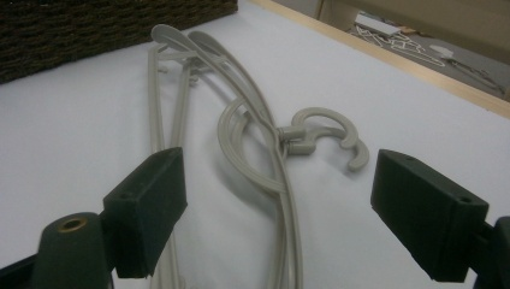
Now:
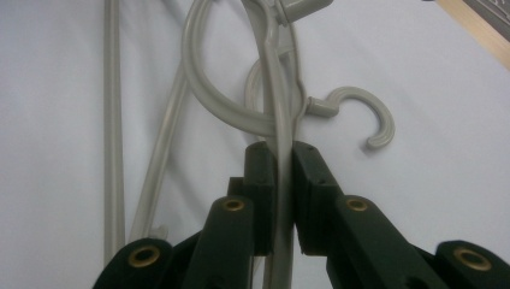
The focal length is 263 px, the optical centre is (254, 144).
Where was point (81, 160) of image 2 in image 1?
hidden
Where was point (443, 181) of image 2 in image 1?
hidden
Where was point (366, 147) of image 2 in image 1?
[348, 170]
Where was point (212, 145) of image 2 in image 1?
[213, 199]
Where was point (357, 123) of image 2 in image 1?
[335, 153]
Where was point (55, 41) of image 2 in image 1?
[61, 143]
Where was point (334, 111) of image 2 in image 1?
[312, 148]
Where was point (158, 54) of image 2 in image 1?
[151, 135]
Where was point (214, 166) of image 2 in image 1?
[219, 217]
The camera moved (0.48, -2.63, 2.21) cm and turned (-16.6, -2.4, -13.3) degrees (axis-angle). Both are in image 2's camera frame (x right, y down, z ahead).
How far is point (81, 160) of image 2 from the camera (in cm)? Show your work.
Same point in image 1: hidden, so can't triangulate
Depth by eye ≈ 17.3 cm
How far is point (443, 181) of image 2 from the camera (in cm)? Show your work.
Same point in image 1: hidden, so can't triangulate
Depth by eye ≈ 21.8 cm
